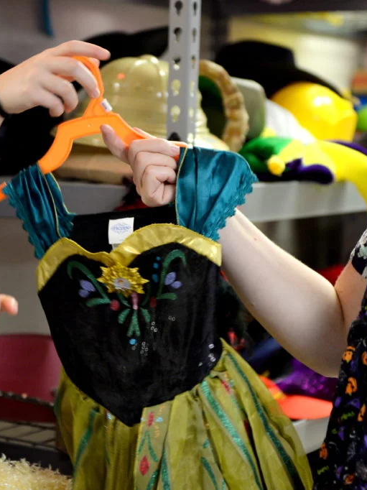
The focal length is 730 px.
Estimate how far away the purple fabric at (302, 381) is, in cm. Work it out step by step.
Endpoints: (281, 376), (333, 399)
Physical size ≈ 10.5 cm
Size in pixels = √((333 - 281)² + (399 - 376)²) = 57 px
Depth = focal length × physical size / size in pixels = 730 × 10.5 / 57 = 134.5 cm
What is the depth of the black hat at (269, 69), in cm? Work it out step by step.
Endpoints: (215, 55), (339, 94)
Physical size ≈ 31.2 cm
Size in pixels = √((339 - 215)² + (94 - 55)²) = 130 px
Depth = focal length × physical size / size in pixels = 730 × 31.2 / 130 = 175.2 cm
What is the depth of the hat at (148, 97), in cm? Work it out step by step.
Endpoints: (76, 141), (242, 144)
Physical size ≈ 28.3 cm
Size in pixels = √((242 - 76)² + (144 - 141)²) = 166 px
Depth = focal length × physical size / size in pixels = 730 × 28.3 / 166 = 124.5 cm
